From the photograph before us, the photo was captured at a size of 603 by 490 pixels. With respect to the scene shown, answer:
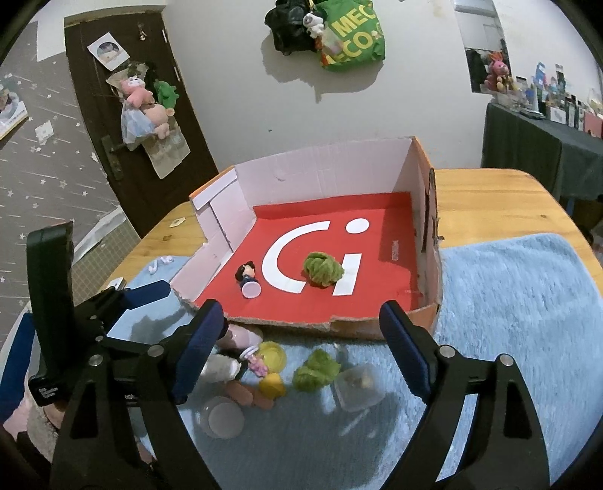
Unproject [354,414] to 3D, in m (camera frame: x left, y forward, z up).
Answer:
(-0.041, 0.133, -0.128)

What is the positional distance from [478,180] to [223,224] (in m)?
0.46

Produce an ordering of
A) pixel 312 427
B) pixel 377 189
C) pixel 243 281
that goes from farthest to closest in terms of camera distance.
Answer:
pixel 377 189 > pixel 243 281 > pixel 312 427

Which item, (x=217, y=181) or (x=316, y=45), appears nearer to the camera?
(x=217, y=181)

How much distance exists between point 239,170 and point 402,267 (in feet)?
0.92

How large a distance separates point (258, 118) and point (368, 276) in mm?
1378

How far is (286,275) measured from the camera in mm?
274

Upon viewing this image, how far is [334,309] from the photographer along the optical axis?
0.692 feet

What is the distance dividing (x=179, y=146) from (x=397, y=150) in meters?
1.45

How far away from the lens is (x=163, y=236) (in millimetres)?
521

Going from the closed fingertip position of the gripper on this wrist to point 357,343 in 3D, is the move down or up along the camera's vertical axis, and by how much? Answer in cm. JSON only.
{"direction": "down", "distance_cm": 5.1}

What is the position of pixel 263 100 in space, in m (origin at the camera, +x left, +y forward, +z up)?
(0.218, 1.208, 0.845)

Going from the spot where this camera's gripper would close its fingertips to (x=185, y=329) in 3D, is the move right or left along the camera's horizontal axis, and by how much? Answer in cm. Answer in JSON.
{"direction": "left", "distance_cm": 4.8}

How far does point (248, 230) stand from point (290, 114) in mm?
1111

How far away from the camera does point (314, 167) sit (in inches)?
12.66

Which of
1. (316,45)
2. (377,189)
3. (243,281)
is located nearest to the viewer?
(243,281)

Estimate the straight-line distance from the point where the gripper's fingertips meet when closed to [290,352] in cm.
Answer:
9.1

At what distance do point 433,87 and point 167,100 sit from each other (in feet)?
4.90

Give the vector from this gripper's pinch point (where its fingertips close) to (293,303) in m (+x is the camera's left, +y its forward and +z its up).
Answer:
(0.008, 0.102, -0.028)

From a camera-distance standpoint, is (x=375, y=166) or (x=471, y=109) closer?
(x=375, y=166)

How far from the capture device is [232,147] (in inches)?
59.11

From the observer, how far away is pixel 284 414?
0.15 m

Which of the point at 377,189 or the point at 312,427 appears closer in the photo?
the point at 312,427

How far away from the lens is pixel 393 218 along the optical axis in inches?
11.69

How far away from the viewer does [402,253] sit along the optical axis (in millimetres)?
241

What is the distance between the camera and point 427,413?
0.141ft

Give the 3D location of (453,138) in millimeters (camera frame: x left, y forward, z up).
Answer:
(-853, 996, 566)
